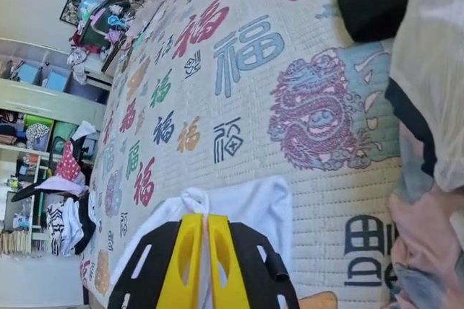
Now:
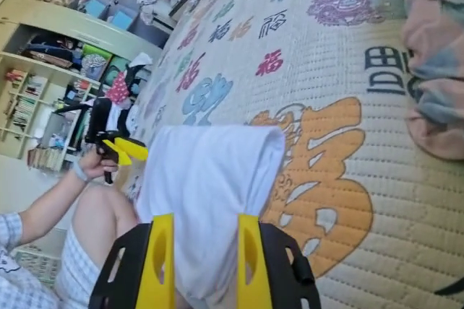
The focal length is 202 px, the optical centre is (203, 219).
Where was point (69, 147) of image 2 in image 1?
[34, 226]
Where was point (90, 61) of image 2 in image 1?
[34, 132]
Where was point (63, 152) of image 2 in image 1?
[29, 232]
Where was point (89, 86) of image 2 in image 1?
[39, 158]
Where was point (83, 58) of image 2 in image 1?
[26, 129]
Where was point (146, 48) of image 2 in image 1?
[86, 110]
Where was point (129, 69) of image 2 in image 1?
[75, 142]
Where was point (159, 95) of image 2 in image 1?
[114, 190]
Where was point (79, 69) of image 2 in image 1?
[25, 142]
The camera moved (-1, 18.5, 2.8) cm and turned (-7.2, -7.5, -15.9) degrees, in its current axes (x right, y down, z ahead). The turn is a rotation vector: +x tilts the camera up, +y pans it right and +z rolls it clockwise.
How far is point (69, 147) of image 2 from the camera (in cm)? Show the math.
In image 1: (34, 226)
Lens distortion: too large to triangulate
Depth ≈ 197.7 cm
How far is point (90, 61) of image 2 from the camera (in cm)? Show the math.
In image 1: (34, 132)
Lens distortion: too large to triangulate
Depth ≈ 174.1 cm
